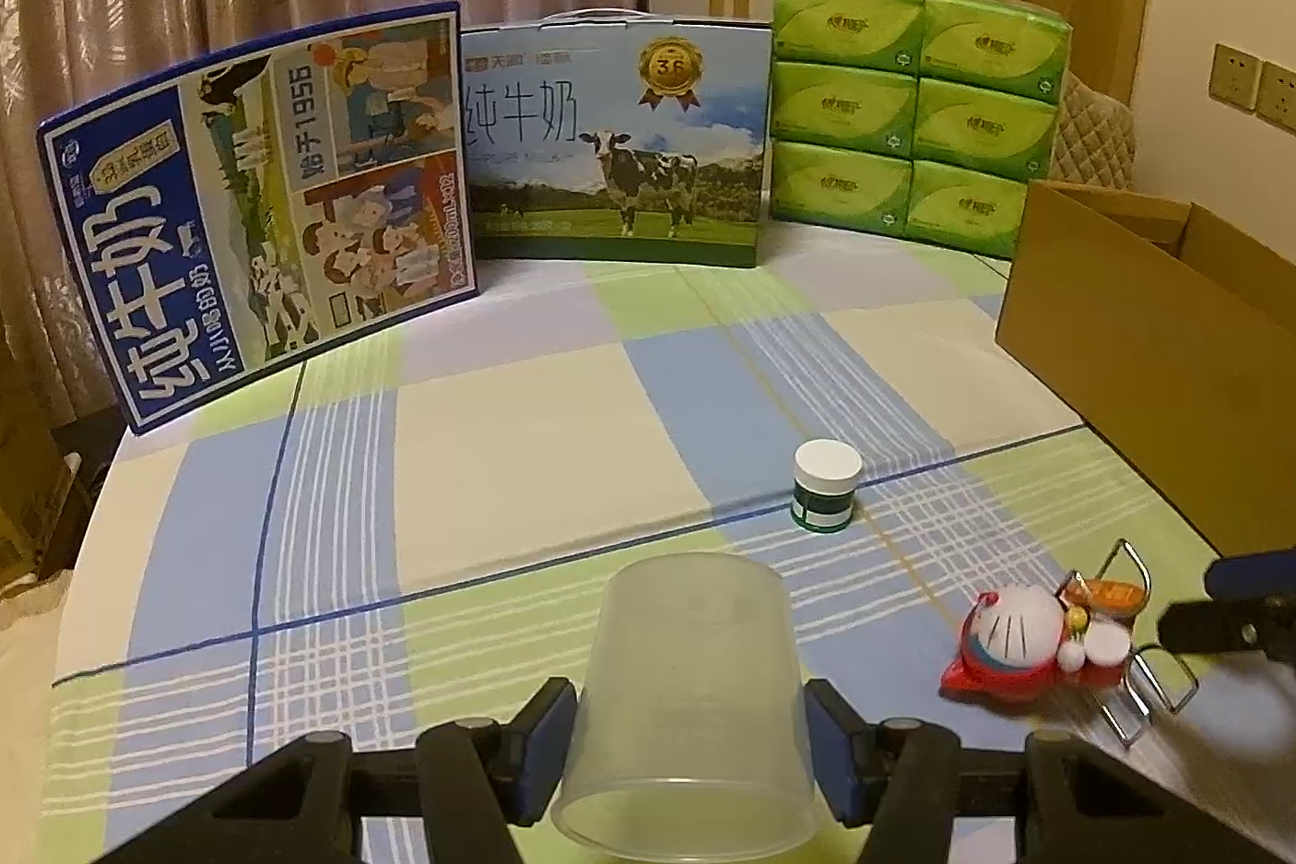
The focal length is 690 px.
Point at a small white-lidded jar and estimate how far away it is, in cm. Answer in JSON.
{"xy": [828, 467], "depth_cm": 30.3}
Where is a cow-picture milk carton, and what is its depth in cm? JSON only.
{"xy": [613, 134], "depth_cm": 45.5}
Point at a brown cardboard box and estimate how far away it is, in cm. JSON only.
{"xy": [1268, 408], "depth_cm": 25.0}
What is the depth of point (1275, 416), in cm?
24.7
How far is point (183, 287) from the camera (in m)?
0.324
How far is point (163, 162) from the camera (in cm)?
26.9
